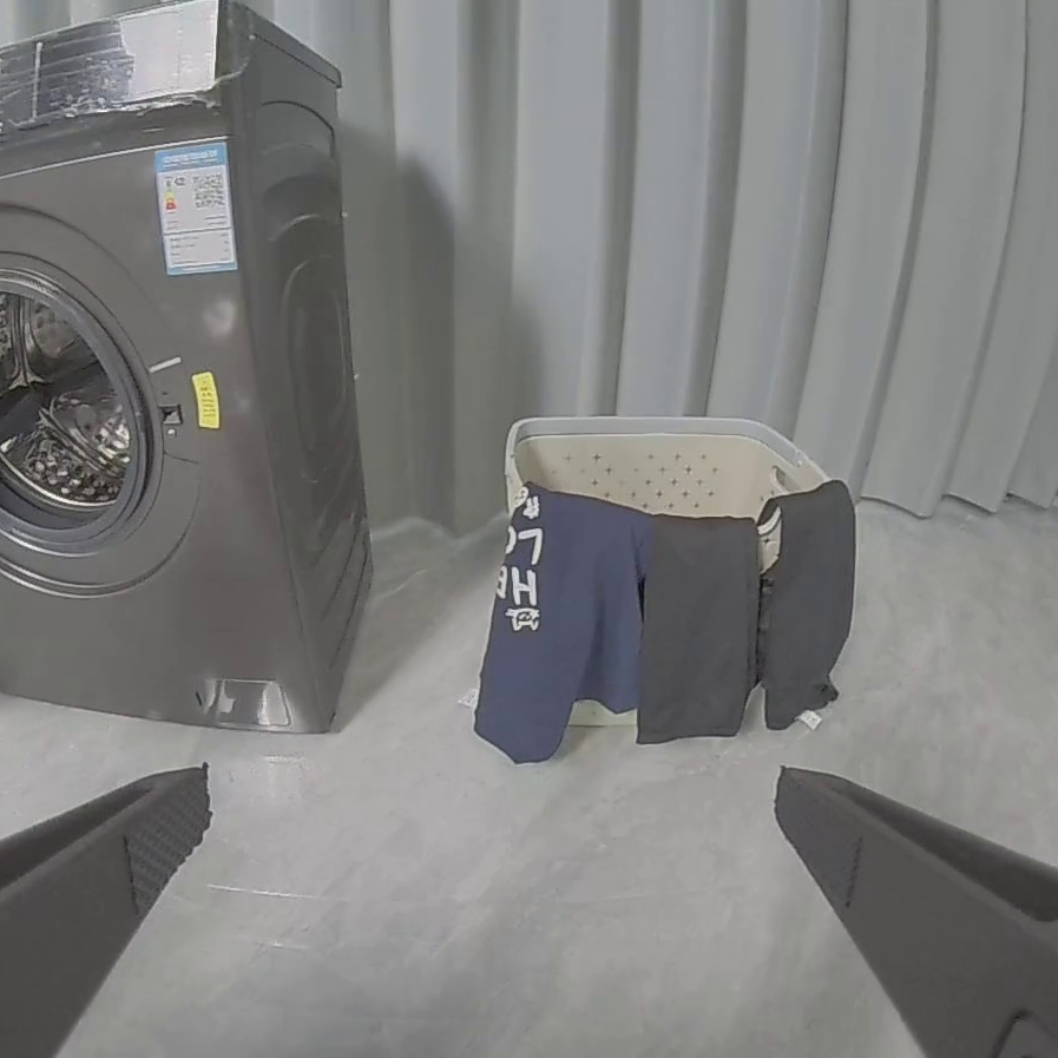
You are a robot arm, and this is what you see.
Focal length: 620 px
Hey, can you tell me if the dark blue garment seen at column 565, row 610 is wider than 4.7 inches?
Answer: yes
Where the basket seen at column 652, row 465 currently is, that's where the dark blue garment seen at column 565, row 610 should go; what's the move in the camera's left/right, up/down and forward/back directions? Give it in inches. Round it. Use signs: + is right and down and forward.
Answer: 6, -6, 10
